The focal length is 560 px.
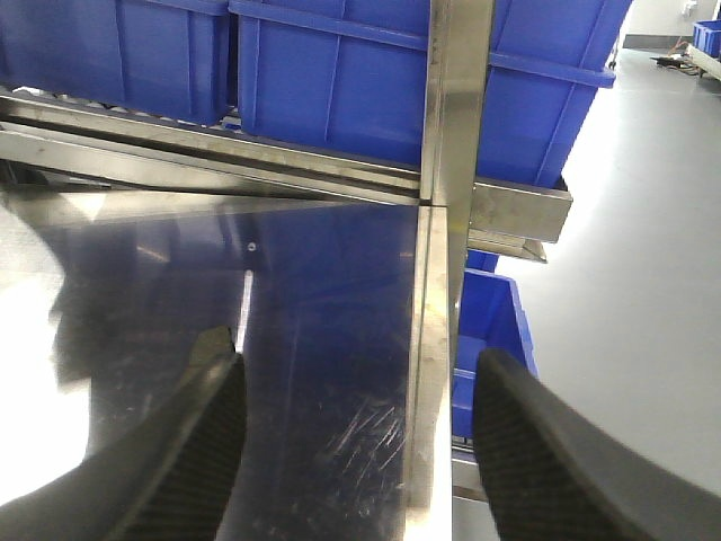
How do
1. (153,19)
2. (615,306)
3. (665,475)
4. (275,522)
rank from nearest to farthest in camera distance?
(665,475), (275,522), (153,19), (615,306)

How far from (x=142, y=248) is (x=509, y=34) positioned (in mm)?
496

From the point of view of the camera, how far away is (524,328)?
114.9 centimetres

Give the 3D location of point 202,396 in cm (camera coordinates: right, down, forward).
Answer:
(-2.7, 2.4, 9.5)

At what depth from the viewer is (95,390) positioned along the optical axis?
1.395 ft

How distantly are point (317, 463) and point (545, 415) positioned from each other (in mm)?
308

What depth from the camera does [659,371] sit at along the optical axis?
150.4cm

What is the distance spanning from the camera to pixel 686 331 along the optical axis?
5.376ft

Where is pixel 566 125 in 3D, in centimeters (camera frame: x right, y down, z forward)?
(26.6, -16.5, 72.6)

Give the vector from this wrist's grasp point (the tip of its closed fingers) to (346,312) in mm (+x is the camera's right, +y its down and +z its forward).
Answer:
(-13, 25, 390)

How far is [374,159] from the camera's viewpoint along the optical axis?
759 mm

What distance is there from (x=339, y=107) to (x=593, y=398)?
1075mm

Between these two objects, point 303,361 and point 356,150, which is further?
point 356,150

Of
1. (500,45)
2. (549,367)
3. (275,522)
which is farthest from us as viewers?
(549,367)

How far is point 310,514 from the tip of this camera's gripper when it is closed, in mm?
255

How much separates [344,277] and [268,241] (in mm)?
111

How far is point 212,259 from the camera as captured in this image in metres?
0.59

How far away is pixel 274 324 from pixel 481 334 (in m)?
0.98

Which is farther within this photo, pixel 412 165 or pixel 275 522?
pixel 412 165

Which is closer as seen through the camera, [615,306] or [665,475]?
[665,475]

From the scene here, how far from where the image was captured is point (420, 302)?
0.52 m

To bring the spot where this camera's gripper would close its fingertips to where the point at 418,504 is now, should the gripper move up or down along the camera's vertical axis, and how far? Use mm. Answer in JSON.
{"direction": "down", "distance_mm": 125}

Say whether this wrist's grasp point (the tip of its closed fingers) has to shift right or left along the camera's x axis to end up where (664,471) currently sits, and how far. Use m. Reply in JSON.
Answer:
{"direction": "right", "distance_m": 0.040}

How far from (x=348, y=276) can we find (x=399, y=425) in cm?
19.8

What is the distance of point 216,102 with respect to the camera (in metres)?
0.80

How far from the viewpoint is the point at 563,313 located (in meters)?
1.71

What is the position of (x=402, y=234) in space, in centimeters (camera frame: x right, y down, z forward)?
(4.8, -2.0, 63.4)
